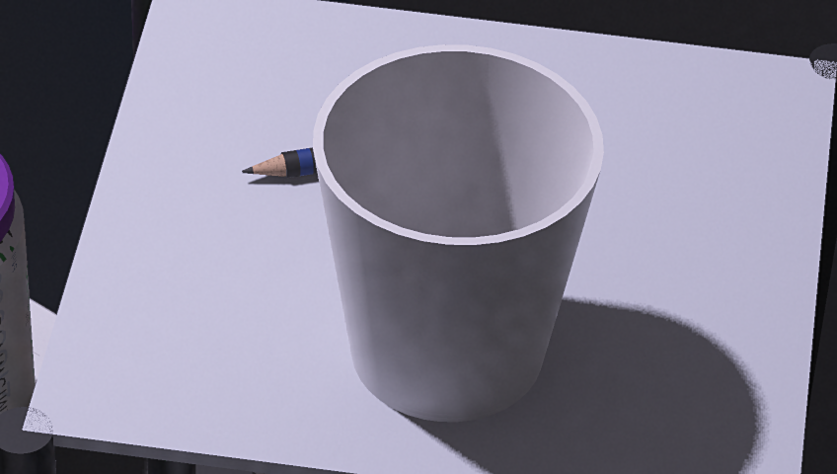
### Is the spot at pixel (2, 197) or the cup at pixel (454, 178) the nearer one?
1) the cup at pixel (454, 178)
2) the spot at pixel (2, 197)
1

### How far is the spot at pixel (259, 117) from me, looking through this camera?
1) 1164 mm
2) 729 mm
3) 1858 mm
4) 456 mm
1

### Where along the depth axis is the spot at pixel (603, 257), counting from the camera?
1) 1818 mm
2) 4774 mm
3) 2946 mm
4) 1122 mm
4

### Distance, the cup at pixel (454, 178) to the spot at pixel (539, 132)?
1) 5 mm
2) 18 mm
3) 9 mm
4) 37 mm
4

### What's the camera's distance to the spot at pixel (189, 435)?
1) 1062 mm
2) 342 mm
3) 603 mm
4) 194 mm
1

